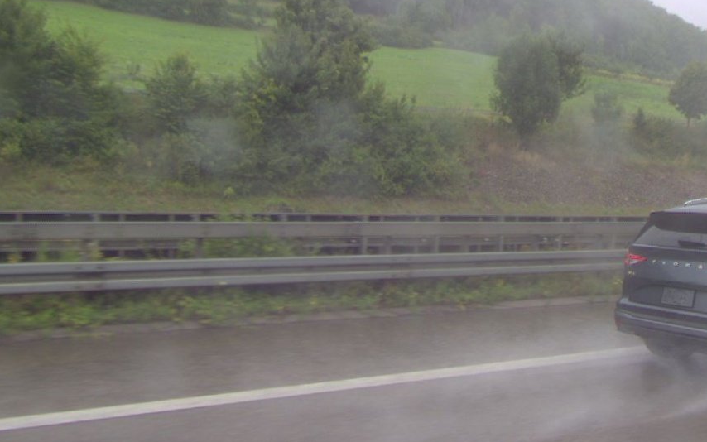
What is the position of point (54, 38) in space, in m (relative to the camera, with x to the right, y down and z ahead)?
(-12.10, -7.11, 33.49)

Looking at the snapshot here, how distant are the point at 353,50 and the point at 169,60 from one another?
1051 cm

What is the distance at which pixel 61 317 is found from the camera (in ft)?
29.5

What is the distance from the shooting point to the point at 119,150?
107ft

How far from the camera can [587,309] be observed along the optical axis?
5.61 m

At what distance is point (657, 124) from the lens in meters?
57.7

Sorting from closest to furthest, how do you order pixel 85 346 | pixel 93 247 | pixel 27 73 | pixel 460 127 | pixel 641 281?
pixel 641 281, pixel 85 346, pixel 93 247, pixel 27 73, pixel 460 127

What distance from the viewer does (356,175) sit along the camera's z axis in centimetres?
3659

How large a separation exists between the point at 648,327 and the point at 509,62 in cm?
4199

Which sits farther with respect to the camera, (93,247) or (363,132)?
(363,132)

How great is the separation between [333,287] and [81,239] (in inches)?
126

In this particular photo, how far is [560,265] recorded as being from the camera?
5988 mm

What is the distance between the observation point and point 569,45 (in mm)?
50819

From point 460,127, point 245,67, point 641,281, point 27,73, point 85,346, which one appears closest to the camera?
point 641,281

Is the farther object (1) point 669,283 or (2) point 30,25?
(2) point 30,25

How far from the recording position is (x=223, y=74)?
120 feet

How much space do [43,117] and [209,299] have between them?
985 inches

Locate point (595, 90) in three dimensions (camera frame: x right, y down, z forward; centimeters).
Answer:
(1516, -780, 5001)

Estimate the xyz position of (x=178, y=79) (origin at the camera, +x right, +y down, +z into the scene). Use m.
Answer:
(-7.45, -5.83, 35.16)

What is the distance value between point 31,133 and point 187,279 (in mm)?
24434

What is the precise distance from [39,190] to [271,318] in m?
22.7

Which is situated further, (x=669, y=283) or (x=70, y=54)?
(x=70, y=54)

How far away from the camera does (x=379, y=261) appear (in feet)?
35.9
